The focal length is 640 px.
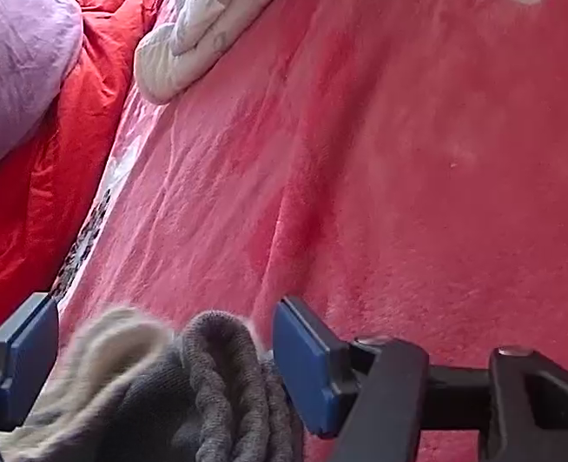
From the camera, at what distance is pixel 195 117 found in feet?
1.45

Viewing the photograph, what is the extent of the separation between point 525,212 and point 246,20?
30.5 centimetres

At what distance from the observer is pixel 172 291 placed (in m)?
0.34

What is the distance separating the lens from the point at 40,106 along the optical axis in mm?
707

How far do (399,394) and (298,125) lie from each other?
21.6 centimetres

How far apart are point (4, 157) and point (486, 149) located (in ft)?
2.04

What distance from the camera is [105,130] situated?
729 millimetres

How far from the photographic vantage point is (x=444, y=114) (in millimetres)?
210

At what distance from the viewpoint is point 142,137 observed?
59.8 centimetres

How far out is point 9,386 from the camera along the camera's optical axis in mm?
91

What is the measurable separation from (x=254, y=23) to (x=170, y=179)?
12.0 centimetres

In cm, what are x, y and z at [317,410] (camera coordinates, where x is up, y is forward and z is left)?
(-2.9, 10.1, -0.6)

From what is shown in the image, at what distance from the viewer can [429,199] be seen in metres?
0.20

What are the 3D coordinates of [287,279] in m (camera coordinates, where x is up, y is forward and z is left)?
(-0.018, 0.247, -0.001)

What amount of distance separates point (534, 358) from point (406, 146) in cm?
13.9

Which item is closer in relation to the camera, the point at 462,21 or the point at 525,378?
the point at 525,378

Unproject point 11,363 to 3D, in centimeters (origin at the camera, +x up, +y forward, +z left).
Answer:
(-2.2, 9.5, 4.2)

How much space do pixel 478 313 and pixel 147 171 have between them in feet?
1.21

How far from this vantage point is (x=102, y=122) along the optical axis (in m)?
0.73
